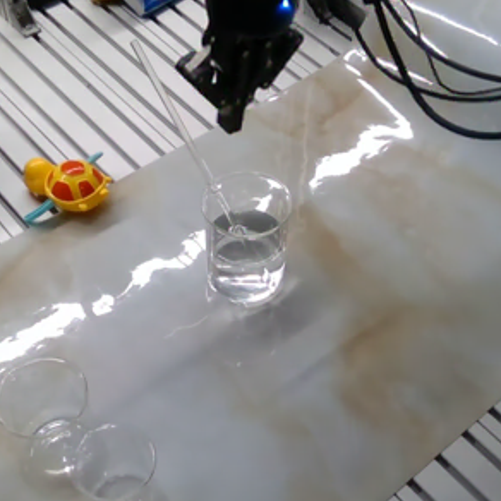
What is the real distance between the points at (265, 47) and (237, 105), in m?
0.07
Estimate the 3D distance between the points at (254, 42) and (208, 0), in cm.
5.4
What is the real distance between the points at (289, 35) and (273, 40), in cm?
4.0
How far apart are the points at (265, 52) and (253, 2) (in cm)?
6.9
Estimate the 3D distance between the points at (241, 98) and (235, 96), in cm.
0.9
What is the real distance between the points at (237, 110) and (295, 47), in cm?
7.6
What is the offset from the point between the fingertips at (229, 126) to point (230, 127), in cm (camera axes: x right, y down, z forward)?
0.2, 0.4, -1.4
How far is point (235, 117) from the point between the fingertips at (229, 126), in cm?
2.3
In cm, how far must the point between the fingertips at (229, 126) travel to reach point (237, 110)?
3.0
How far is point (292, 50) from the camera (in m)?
0.71
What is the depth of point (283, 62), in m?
0.71
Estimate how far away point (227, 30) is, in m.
0.64
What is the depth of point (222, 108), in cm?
72.2
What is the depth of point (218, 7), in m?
0.62
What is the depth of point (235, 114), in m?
0.72
